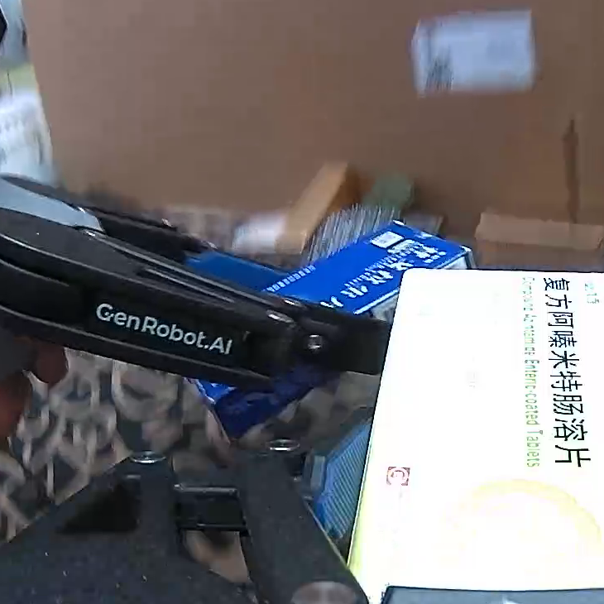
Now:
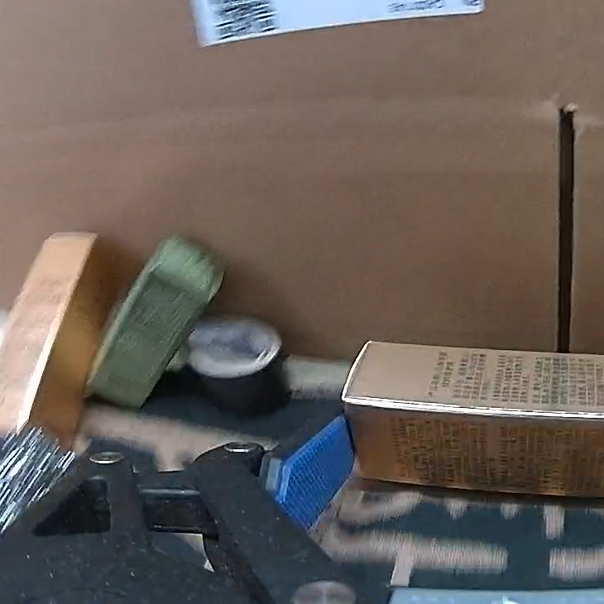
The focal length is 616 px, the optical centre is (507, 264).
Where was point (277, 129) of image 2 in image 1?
[452, 122]
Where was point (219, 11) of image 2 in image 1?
[430, 69]
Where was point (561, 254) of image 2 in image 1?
[572, 185]
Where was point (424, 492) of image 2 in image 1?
hidden
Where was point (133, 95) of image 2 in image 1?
[383, 100]
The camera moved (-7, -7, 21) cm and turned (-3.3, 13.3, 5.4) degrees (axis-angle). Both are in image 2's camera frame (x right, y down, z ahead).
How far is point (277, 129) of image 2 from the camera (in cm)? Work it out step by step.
Match in image 1: (452, 122)
Lens distortion: too large to triangulate
Depth ≈ 16.7 cm
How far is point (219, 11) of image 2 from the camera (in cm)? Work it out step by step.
Match in image 1: (430, 69)
Lens distortion: too large to triangulate
Depth ≈ 14.8 cm
